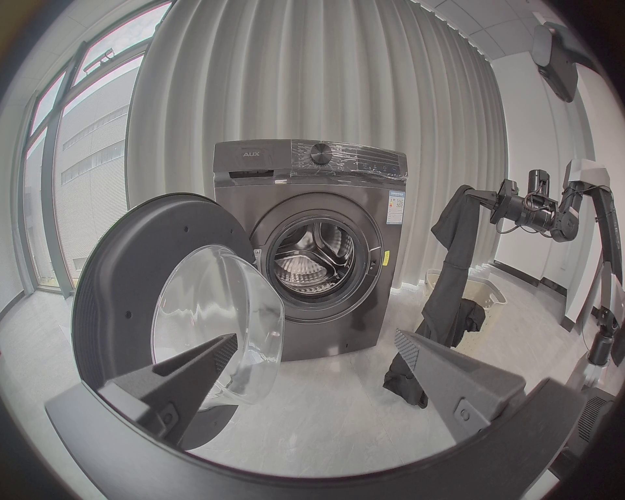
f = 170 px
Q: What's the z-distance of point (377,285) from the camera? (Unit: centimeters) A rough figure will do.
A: About 60 cm from the camera.
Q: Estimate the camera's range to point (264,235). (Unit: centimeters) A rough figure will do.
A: It's 48 cm away.
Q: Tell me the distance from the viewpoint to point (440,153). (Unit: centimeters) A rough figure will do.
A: Depth: 93 cm.
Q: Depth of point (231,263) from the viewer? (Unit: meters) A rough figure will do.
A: It's roughly 0.32 m from the lens.
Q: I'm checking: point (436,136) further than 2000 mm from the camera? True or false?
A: false
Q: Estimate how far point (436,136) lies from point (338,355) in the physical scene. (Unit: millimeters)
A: I get 1488 mm.
